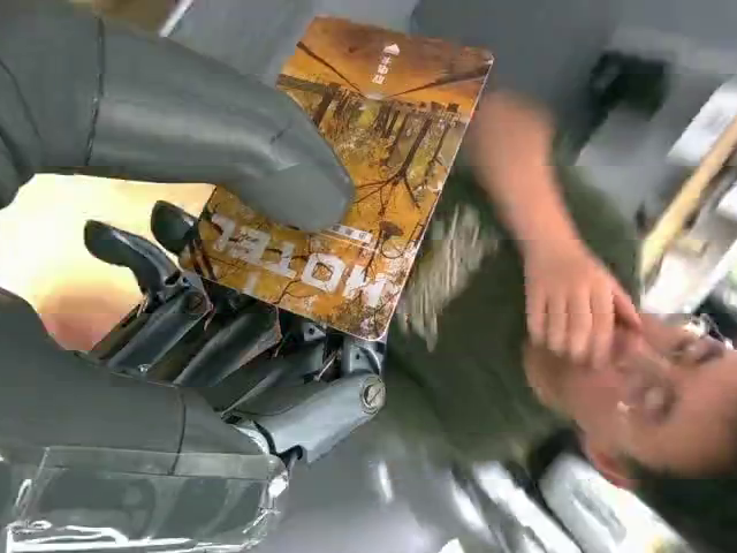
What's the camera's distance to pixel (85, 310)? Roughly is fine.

I'd say 21 in.

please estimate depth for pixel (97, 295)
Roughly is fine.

Looks like 21 in.

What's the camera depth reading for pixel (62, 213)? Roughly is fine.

Roughly 18 in.

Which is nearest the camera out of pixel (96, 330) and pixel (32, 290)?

Pixel (32, 290) is in front.

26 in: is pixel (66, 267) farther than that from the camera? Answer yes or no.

no

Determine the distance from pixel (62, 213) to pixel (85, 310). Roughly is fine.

5 in

